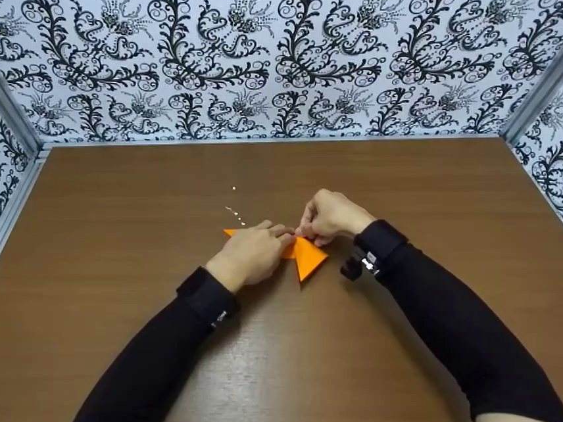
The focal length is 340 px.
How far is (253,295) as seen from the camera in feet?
1.96

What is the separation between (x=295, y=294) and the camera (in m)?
0.60

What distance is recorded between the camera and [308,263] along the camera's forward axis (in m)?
0.62

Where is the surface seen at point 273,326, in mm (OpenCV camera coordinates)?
(-14, 189, 563)

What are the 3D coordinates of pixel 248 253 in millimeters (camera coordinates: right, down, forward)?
(-51, 66, 526)

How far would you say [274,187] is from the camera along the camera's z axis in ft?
2.47

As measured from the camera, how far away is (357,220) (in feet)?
1.82

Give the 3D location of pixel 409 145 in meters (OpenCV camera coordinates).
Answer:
(0.318, -0.163, 0.909)

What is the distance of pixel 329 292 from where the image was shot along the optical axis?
61.1 centimetres

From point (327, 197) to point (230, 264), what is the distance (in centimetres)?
22.0

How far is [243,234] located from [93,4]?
1.640ft

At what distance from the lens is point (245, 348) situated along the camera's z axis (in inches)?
21.05

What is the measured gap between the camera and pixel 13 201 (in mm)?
744

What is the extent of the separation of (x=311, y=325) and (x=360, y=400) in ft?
0.40

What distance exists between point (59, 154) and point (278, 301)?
64.5 centimetres

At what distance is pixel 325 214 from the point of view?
0.60m

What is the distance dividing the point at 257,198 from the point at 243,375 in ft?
1.15
